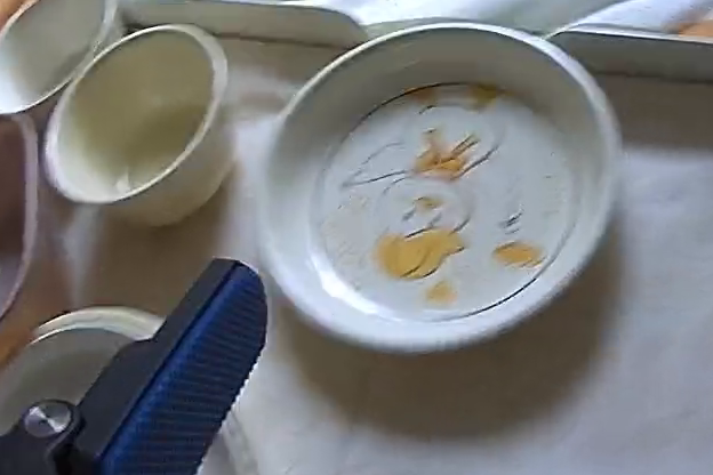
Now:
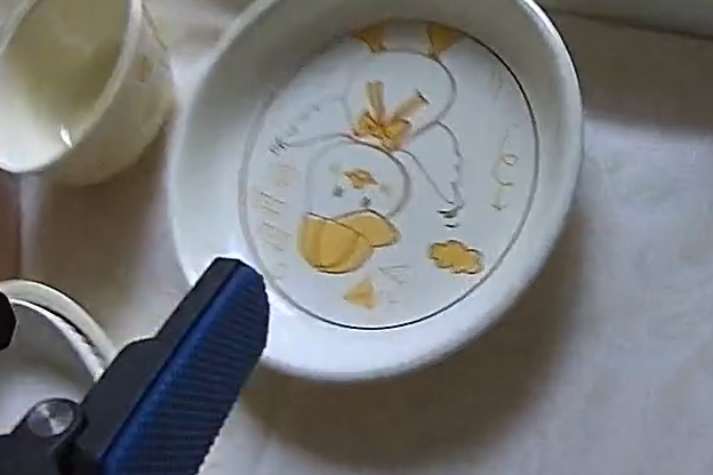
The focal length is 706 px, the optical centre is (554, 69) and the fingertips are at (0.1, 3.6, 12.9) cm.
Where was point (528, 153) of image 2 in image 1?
[568, 172]
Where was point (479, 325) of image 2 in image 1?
[544, 301]
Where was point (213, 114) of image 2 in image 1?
[286, 161]
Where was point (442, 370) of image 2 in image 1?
[515, 337]
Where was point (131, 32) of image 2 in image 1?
[217, 85]
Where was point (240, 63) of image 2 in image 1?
[309, 117]
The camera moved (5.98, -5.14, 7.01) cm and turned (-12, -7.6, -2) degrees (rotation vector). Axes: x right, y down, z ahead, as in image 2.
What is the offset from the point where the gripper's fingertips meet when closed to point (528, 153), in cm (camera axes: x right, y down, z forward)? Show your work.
Same point in image 1: (568, 172)
Lens distortion: small
With the camera's turn undone = (568, 172) rotated by (12, 7.6, 2) degrees = (661, 26)
Disparity in x = 661 - 528 = 133 px
Pixels from centre = 661 - 554 = 107 px
Depth = (focal length · move right - pixels from centre · move ahead) / disparity = (706 · 5.98 - 107 · 7.01) / 133 = (4221.88 - 750.07) / 133 = 3471.81 / 133 = 26.1 cm
Right of the camera = (x - centre x) · depth / focal length = (528 - 554) · 26.1 / 706 = -1.0 cm
Down from the camera = (y - centre y) · depth / focal length = (153 - 69) · 26.1 / 706 = 3.1 cm
Offset = (right, down, depth) - fingertips = (-1.0, 3.1, 26.1) - (0.1, 3.6, 12.9) = (-1.1, -0.5, 13.2) cm
If I closed now, would that point be between the fingertips? no
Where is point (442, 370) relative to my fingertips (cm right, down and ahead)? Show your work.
Same point in image 1: (515, 337)
Lens distortion: significant, but it mostly cancels in the depth
With the camera's turn undone = (515, 337) rotated by (12, 7.6, 2) degrees = (602, 178)
Disparity in y = 178 - 370 = -192 px
Pixels from centre = 178 - 69 = 109 px
Depth = (focal length · move down - pixels from centre · move ahead) / disparity = (706 · (-5.14) - 109 · 7.01) / (-192) = (-3628.84 - 764.09) / (-192) = -4392.93 / (-192) = 22.9 cm
Right of the camera ≈ -3.9 cm
Down from the camera ≈ 10.5 cm
Offset = (right, down, depth) - fingertips = (-3.9, 10.5, 22.9) - (0.1, 3.6, 12.9) = (-4.0, 6.9, 10.0) cm
If I closed now, would that point be between the fingertips? no
